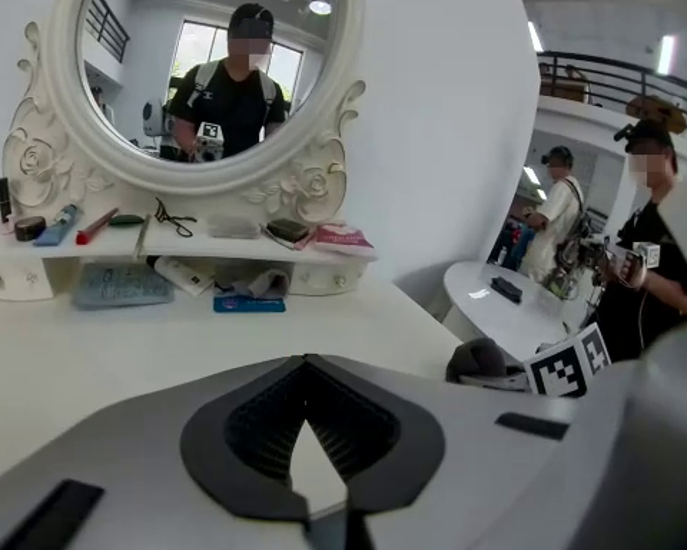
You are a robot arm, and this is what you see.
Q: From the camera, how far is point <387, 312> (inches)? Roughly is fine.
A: 17 in.
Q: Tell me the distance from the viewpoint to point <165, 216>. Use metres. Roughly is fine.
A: 0.26 m.
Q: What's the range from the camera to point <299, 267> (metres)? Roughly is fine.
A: 0.36 m.
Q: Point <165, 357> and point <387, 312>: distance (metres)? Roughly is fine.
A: 0.38 m.
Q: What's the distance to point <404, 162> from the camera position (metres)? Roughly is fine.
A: 0.53 m.
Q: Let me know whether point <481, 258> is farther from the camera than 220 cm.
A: No.
